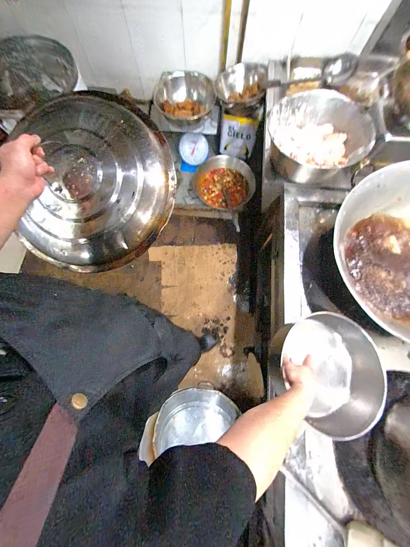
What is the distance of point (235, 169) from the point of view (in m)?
1.487

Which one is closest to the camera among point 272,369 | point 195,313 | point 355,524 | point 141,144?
point 141,144

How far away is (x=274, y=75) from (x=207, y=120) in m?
0.438

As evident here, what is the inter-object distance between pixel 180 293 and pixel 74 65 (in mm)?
1405

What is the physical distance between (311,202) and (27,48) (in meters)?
1.633

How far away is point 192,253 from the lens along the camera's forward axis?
1.565 metres

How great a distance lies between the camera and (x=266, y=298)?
142.6 cm

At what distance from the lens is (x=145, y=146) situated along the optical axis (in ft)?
1.704

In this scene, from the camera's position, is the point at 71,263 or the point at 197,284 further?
the point at 197,284

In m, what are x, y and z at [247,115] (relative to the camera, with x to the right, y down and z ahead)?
(0.258, -0.967, 1.230)

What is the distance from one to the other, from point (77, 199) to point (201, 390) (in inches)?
42.74

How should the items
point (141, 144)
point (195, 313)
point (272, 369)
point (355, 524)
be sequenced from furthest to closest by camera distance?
point (195, 313)
point (272, 369)
point (355, 524)
point (141, 144)

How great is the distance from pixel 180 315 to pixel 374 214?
116.9 centimetres

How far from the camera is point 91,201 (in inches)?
20.07

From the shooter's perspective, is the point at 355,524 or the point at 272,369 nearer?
the point at 355,524

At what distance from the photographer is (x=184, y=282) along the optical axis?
1516mm

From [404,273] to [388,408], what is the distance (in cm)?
41.7

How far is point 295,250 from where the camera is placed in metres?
0.766

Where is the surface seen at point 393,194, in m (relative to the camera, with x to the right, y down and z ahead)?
(0.641, -0.270, 0.685)

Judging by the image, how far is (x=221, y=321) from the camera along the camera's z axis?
55.18 inches

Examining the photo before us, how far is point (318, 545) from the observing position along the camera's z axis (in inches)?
21.40

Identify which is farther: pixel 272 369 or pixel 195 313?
pixel 195 313

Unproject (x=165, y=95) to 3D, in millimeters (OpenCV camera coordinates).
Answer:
(-257, -1171, 1319)
